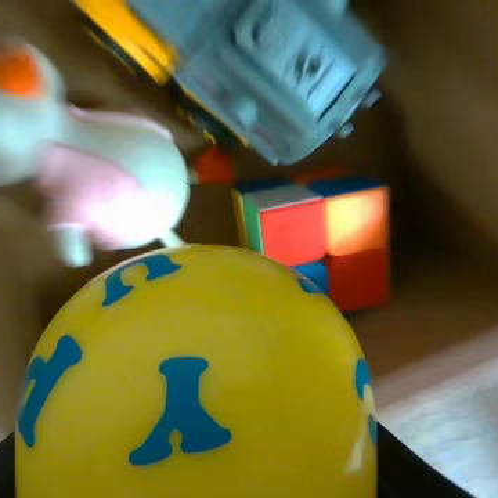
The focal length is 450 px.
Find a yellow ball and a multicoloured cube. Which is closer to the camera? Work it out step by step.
Yellow ball: at (197, 396), depth ≈ 5.6 cm
Multicoloured cube: at (314, 223), depth ≈ 16.7 cm
Compare the depths: 5.6 < 16.7
Closer: yellow ball
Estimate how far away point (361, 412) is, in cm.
6.5
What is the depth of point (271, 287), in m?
0.068
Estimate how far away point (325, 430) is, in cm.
6.0
